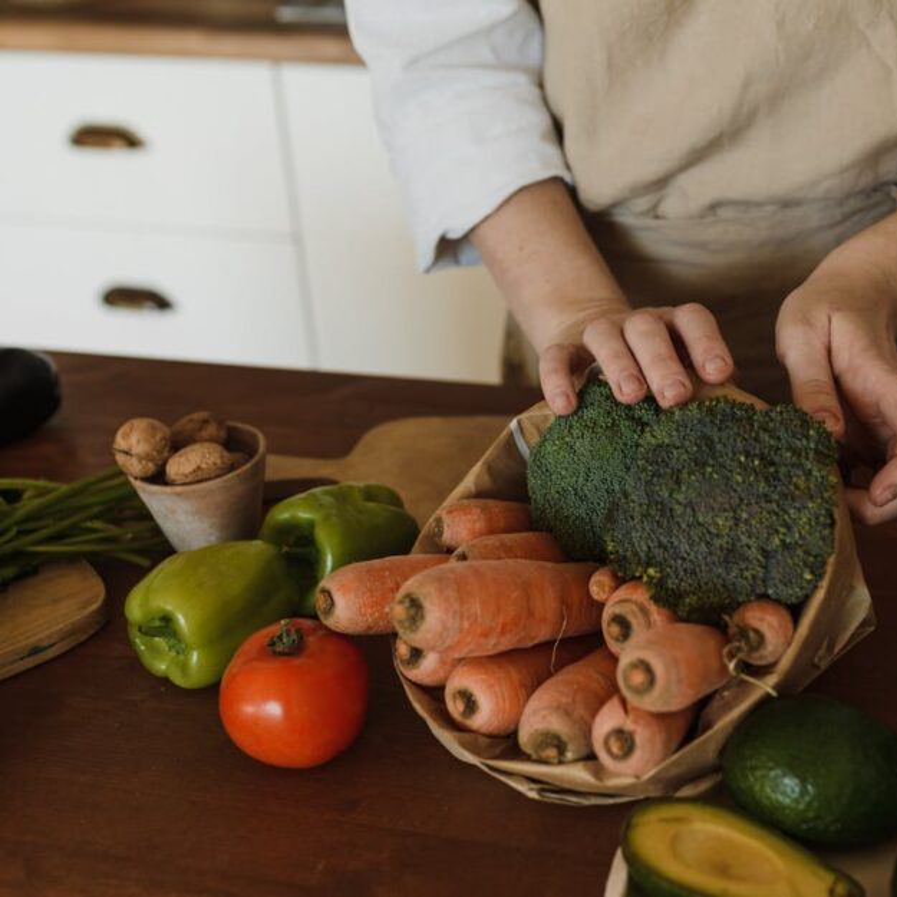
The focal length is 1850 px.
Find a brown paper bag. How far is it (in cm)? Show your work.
Position in the image: (725, 706)
Opposite edges: (402, 681), (871, 629)
Size in pixels = √((871 − 402)² + (681 − 629)²) = 472 px
Real size ≈ 23.2 cm
Distance = focal length × real size ÷ size in pixels = 1850 × 23.2 ÷ 472 = 90.9 cm
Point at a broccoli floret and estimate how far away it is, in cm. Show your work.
Position in the image: (725, 508)
Opposite edges: (613, 566), (834, 451)
Size in pixels = √((834 − 613)² + (566 − 451)²) = 249 px
Real size ≈ 12.5 cm
Distance = focal length × real size ÷ size in pixels = 1850 × 12.5 ÷ 249 = 92.9 cm
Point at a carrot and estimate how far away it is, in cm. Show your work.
Position in the image: (494, 606)
Opposite edges: (392, 614), (594, 602)
Size in pixels = √((594 − 392)² + (614 − 602)²) = 202 px
Real size ≈ 10.2 cm
Distance = focal length × real size ÷ size in pixels = 1850 × 10.2 ÷ 202 = 93.4 cm
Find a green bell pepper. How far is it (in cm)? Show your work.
Position in the image: (207, 609)
Opposite edges: (137, 652), (284, 560)
Size in pixels = √((284 − 137)² + (652 − 560)²) = 173 px
Real size ≈ 9.6 cm
Distance = focal length × real size ÷ size in pixels = 1850 × 9.6 ÷ 173 = 102.7 cm
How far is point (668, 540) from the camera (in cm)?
92.8
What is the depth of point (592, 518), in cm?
98.9
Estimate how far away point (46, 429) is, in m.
1.274
